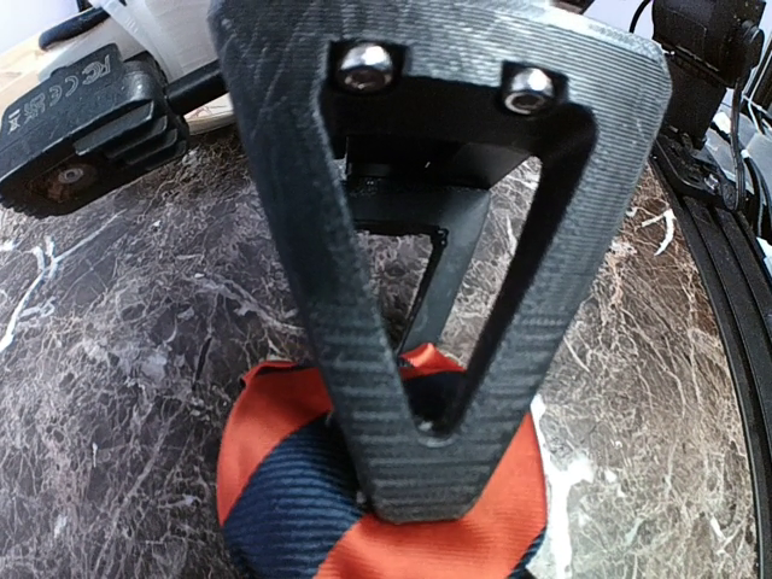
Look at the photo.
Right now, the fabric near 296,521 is 4.5cm from the gripper tips.
